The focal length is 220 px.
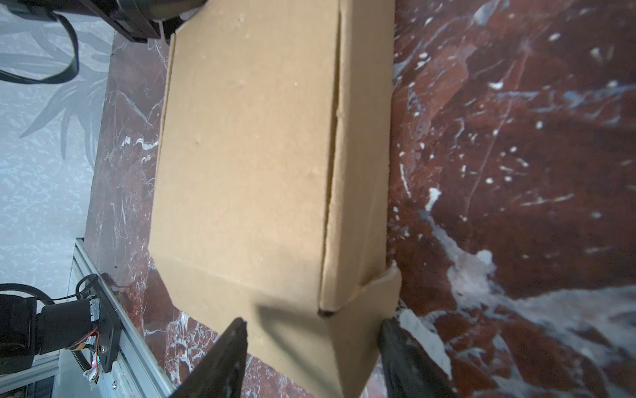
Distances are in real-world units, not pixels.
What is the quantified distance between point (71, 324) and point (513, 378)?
0.51 m

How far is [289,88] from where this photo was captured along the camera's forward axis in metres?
0.09

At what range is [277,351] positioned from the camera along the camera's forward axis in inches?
4.04

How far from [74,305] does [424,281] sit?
1.637 ft

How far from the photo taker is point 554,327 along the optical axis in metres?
0.08

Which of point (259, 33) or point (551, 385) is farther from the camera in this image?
point (259, 33)

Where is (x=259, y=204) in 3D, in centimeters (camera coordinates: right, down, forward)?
(-2.2, 0.2, 9.8)

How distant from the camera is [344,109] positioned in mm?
80

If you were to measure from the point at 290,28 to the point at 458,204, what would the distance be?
101 mm

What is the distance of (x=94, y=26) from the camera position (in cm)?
54.5

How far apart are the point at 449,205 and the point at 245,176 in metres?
0.09

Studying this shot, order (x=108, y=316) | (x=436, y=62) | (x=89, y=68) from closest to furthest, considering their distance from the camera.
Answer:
(x=436, y=62) → (x=108, y=316) → (x=89, y=68)

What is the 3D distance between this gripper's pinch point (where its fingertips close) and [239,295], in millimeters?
35

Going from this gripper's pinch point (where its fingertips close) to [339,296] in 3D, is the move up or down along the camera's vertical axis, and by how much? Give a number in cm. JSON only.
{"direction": "up", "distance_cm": 1.9}

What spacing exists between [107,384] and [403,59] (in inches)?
20.45

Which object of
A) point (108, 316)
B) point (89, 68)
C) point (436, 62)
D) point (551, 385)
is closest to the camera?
point (551, 385)

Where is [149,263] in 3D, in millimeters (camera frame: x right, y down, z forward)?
(-204, 75, 286)

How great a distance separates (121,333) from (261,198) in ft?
1.26

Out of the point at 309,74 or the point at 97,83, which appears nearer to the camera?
the point at 309,74

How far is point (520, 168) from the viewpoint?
86 mm

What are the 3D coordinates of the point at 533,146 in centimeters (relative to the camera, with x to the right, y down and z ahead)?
(8.5, -1.9, 8.5)

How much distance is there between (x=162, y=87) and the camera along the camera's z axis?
0.31 m

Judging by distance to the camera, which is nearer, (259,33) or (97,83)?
(259,33)

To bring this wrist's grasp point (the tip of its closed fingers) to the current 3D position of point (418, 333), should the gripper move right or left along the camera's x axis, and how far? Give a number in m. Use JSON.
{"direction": "right", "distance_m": 0.050}

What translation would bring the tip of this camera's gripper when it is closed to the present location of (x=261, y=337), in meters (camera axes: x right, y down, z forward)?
(-0.022, 0.010, 0.012)

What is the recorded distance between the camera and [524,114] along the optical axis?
8.7 cm

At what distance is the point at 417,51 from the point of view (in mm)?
112
